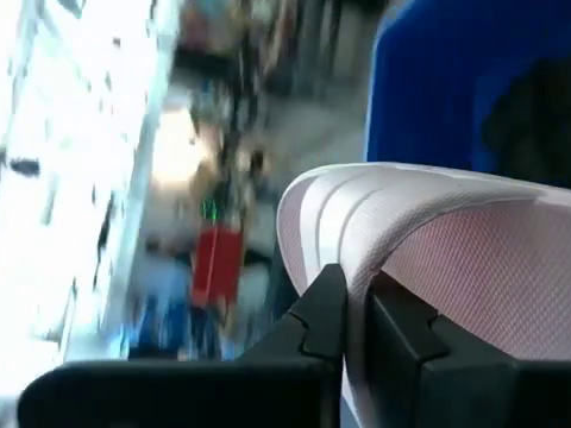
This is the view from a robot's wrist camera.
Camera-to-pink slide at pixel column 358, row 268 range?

0.09m

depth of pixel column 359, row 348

0.09m

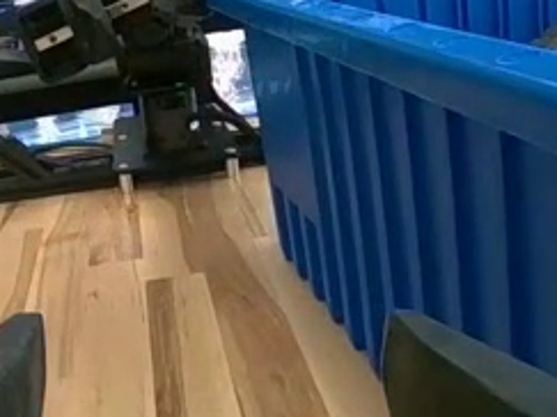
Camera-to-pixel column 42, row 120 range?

1.03m

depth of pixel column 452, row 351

0.09m

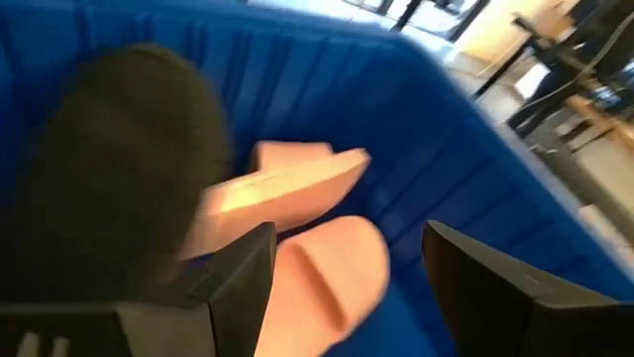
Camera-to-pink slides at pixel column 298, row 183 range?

0.25m

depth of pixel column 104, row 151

0.19m

